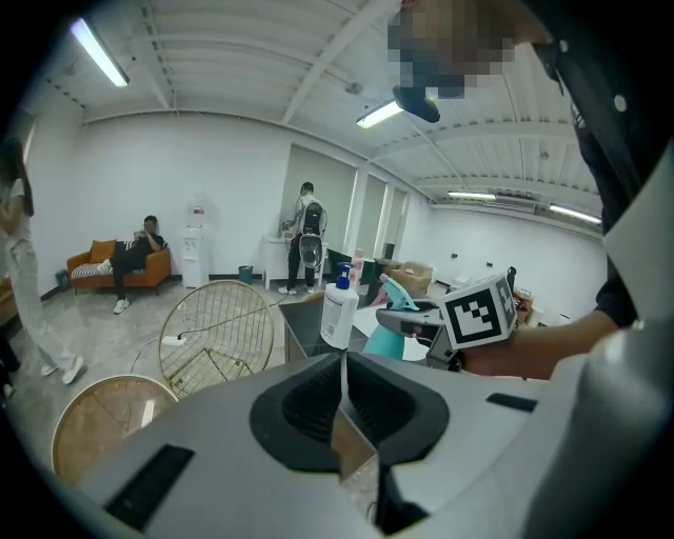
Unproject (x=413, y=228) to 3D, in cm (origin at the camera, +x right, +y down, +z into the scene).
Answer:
(229.2, -125.7, 451.4)

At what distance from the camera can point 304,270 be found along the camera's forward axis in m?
2.657

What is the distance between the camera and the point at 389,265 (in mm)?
3313

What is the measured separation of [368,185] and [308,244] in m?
2.325

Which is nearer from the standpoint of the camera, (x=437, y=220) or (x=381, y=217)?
(x=381, y=217)

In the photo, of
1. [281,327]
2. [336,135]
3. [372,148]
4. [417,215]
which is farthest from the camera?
[417,215]

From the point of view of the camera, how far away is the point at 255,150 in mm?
2005

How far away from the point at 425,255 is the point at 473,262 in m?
1.549

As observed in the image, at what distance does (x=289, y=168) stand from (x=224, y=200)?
1.191m

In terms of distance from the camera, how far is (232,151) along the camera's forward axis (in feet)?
6.008

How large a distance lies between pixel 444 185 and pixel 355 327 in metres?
4.155

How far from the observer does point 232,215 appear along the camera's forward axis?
7.074 feet

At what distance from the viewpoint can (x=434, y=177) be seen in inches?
126.15

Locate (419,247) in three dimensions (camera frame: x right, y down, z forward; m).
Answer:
(2.737, -0.745, 4.983)

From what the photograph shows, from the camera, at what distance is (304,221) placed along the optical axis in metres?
2.091

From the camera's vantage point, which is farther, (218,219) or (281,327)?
(218,219)

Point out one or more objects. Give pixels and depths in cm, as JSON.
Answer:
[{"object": "held bottle", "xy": [385, 343], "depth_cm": 25.9}]

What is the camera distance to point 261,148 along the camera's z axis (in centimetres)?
204.7
